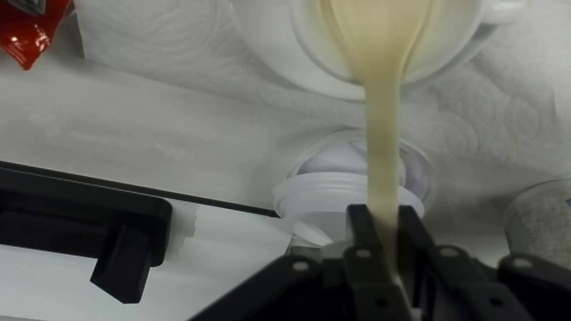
Comparing how far the black stand at (45, 216) and the pale yellow plastic spoon at (382, 139) are from the camera, the farther is the black stand.
Comparing how far the surface at (383, 110) and the surface at (180, 20) are from the camera, the farther is the surface at (180, 20).
Comparing how far the surface at (491, 259) and the surface at (183, 7) are from the camera, the farther is the surface at (491, 259).
Comparing how far the surface at (357, 215) and the surface at (60, 29) are from the camera, the farther is the surface at (60, 29).
The surface at (454, 40) sits 14.7 cm from the camera.
Between the black stand at (45, 216) and the pale yellow plastic spoon at (382, 139), the distance is 21.9 cm.
